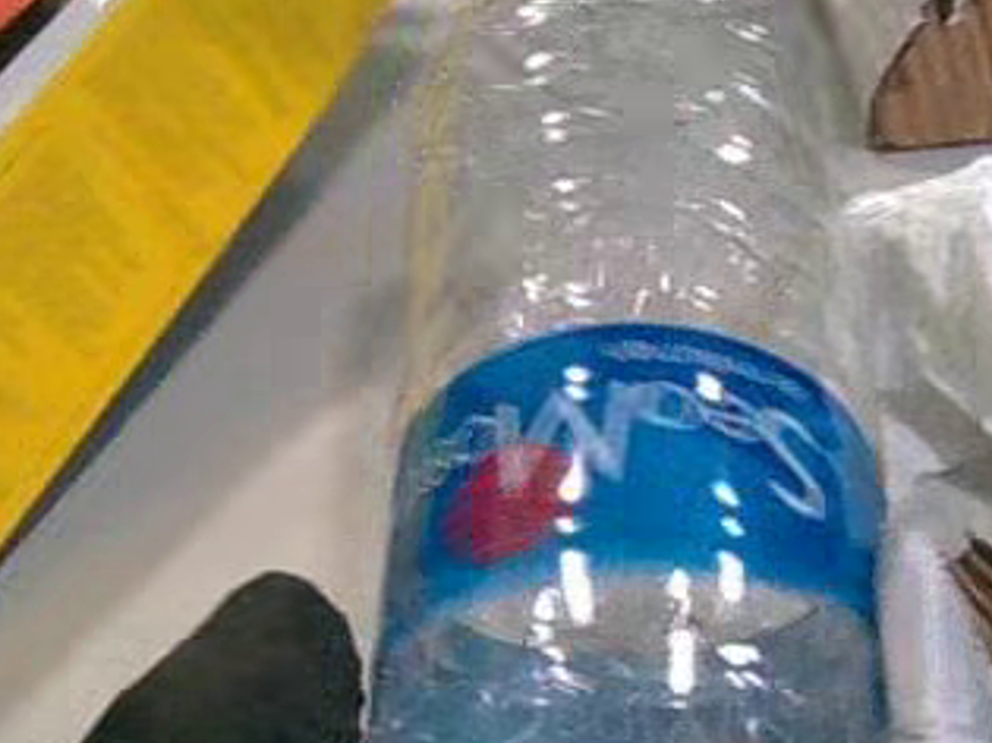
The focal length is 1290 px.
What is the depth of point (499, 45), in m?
0.14
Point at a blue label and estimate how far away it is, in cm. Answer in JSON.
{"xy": [631, 445], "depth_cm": 9.6}
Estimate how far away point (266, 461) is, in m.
0.17
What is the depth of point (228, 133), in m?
0.17
